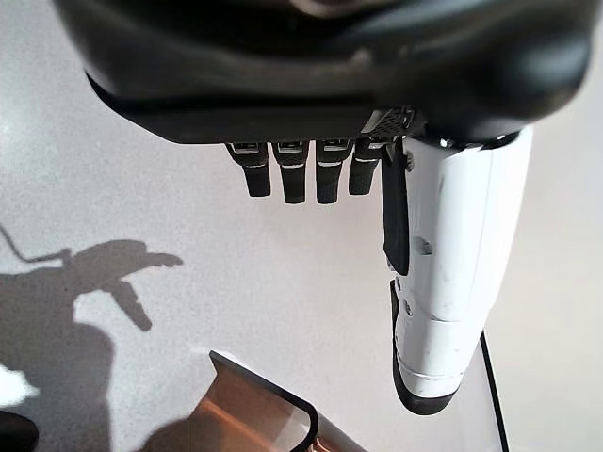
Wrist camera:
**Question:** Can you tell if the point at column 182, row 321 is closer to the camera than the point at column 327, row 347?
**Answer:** yes

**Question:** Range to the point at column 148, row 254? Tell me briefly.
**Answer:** Depth: 58.4 centimeters.

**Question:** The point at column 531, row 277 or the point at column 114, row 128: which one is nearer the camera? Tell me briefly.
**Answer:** The point at column 114, row 128 is in front.

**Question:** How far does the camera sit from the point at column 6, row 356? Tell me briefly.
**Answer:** Approximately 43.2 centimeters.

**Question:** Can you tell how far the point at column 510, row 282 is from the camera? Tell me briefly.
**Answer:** 148.6 centimeters or so.

